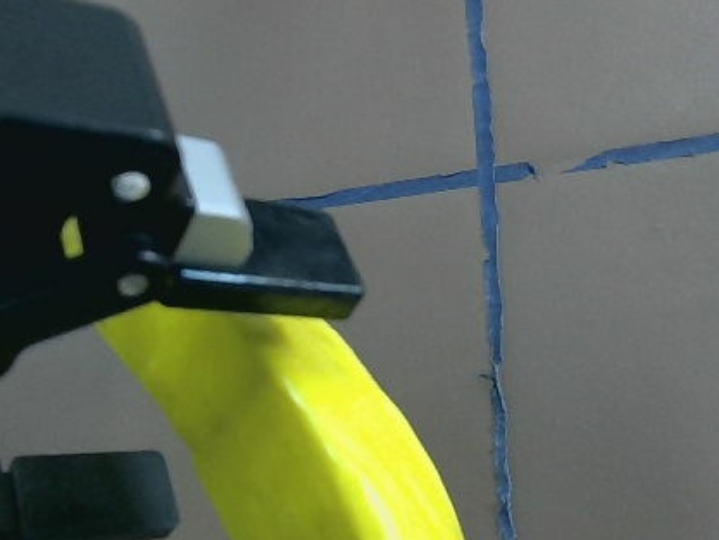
In terms of distance to the camera, between the spot at 228,187 and the spot at 507,347 the larger belongs to the spot at 507,347.
From the viewpoint of this photo, the banana located at 325,496 is 0.127 m away.
The real-world distance between the spot at 257,211 and the banana located at 325,496 is approximately 0.051 m.
The spot at 633,114 appears at a camera distance of 0.421 m.
The range from the camera to the spot at 257,211 is 0.141 m.
The distance from the spot at 26,49 to the spot at 228,187 is 0.035 m.
The spot at 507,347 and the spot at 633,114 sit about 0.138 m from each other.
Taking depth into account, the spot at 254,211 and the spot at 178,50 are 0.424 m apart.
